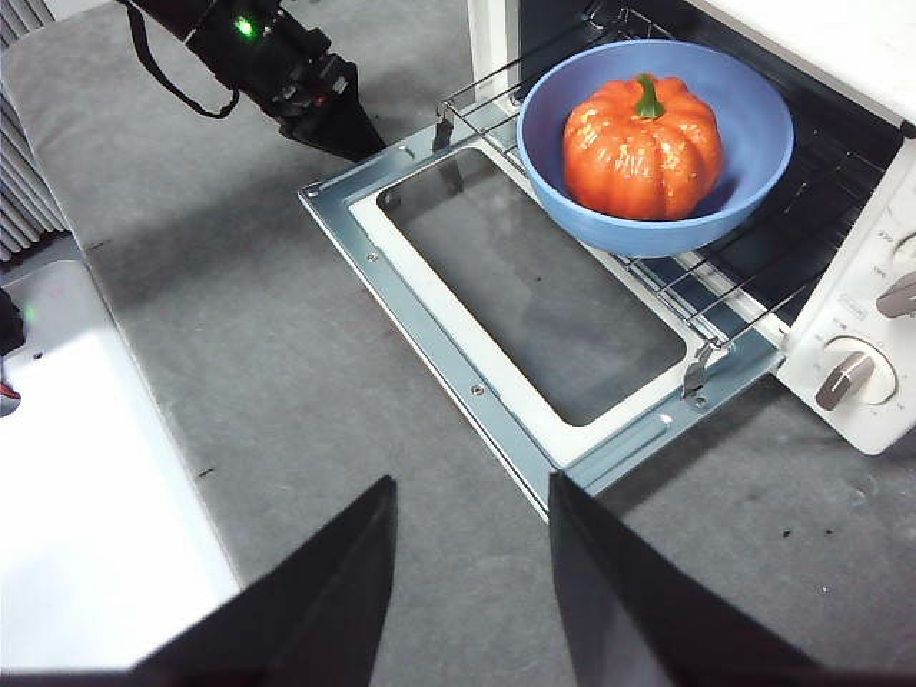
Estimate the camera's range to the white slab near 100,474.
39.6 cm
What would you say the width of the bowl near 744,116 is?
13.3 cm
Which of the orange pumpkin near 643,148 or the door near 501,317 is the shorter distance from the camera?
the orange pumpkin
